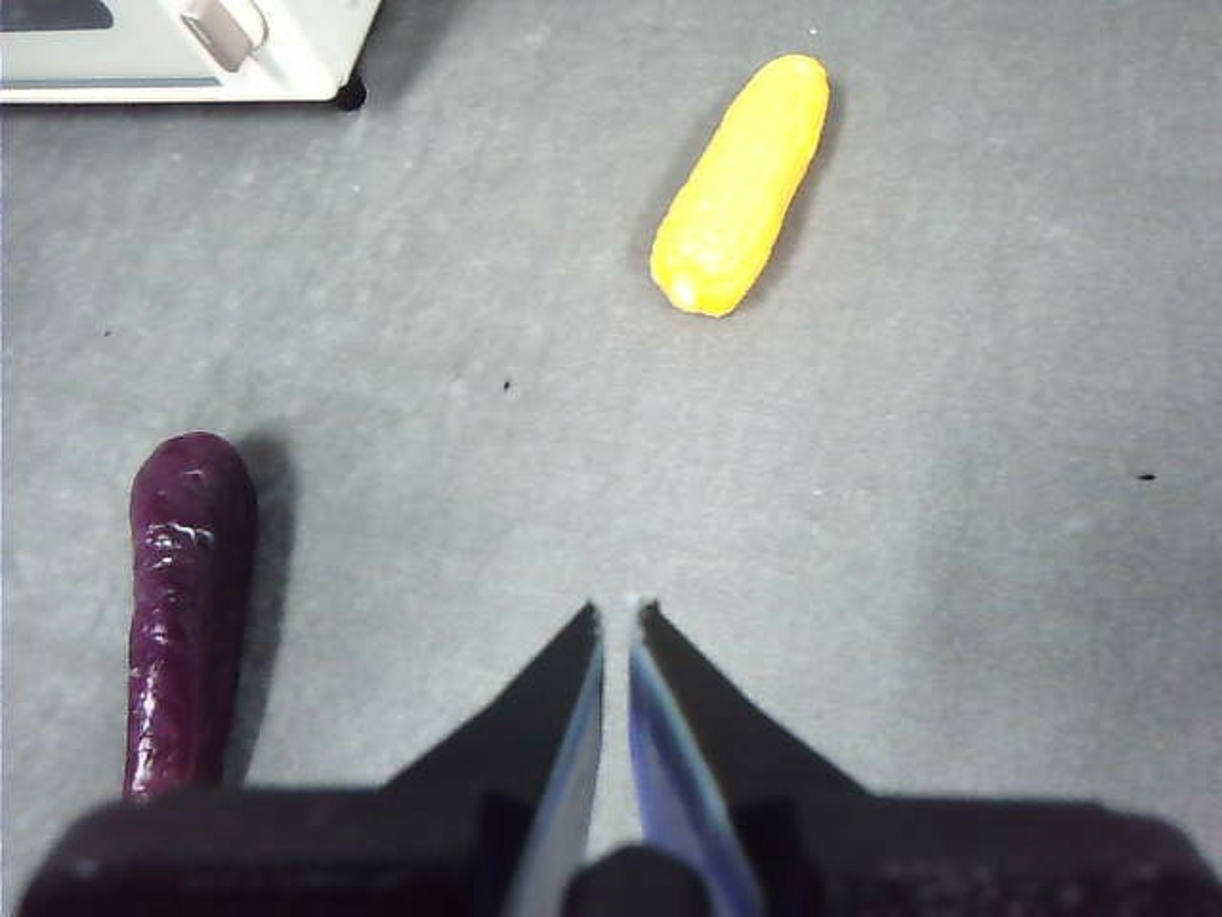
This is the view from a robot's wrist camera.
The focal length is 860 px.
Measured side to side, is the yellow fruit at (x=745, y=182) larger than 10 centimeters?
no

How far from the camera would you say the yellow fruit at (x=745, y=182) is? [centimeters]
34 centimeters

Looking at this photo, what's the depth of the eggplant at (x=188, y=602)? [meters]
0.31 meters

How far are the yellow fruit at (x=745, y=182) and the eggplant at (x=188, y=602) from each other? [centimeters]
26 centimeters

